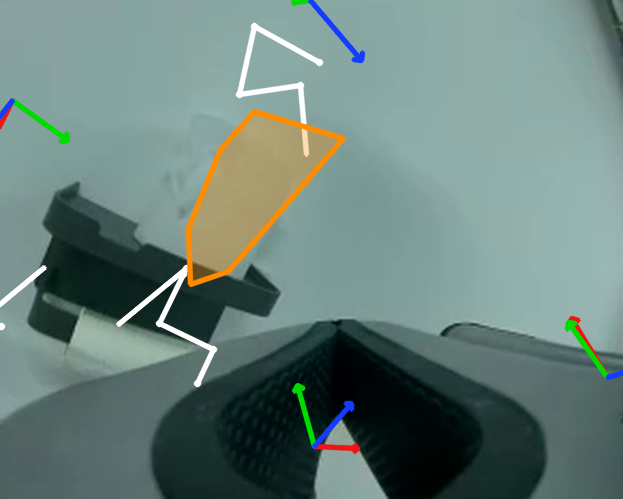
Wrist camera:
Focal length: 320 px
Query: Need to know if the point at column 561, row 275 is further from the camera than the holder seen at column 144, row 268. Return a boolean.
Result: true
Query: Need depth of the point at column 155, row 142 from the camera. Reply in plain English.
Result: I'd estimate 25.2 centimetres.
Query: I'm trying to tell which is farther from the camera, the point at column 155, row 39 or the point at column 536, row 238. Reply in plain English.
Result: Looks like the point at column 536, row 238.
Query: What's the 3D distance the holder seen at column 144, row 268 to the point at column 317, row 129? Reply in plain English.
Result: Straight line: 22.3 centimetres.
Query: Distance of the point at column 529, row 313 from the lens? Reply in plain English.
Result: Roughly 73.1 centimetres from the viewpoint.
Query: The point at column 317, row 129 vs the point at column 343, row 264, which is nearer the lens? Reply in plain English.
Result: The point at column 317, row 129 is nearer.
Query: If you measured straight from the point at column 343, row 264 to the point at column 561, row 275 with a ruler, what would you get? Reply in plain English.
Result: It's about 82.7 centimetres.
